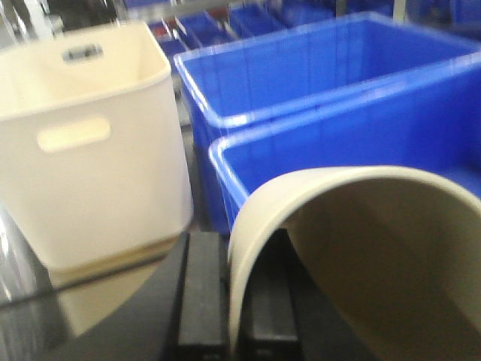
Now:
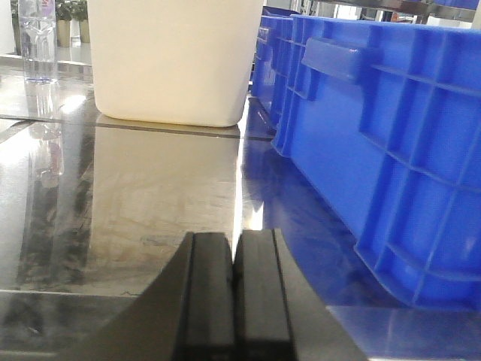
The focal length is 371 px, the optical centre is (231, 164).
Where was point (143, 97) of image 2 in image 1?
[88, 243]
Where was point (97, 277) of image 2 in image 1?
out of view
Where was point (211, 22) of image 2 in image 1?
[128, 159]
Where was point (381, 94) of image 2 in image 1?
hidden
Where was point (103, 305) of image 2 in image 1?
out of view
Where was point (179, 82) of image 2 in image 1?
[119, 218]
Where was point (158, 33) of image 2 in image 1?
[78, 189]
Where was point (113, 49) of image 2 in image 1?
[36, 219]
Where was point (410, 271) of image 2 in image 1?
out of view
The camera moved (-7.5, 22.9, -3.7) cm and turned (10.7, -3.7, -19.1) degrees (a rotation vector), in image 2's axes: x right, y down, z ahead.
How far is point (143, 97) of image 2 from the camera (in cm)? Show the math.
In image 1: (88, 243)
Lens distortion: small
Corrected for the turn = (88, 243) rotated by (-10.7, 3.7, 19.1) degrees = (79, 265)
Parallax in y = 265 - 97 = 168 px
Pixels from centre = 265 - 164 = 101 px
Depth = (focal length * move down - pixels from centre * move ahead) / parallax = (371 * 22.9 - 101 * (-3.7)) / 168 = (8495.9 - (-373.7)) / 168 = 8869.6 / 168 = 52.8 cm
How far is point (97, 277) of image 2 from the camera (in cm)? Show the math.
In image 1: out of view, so can't triangulate
Depth by eye: about 23.5 cm
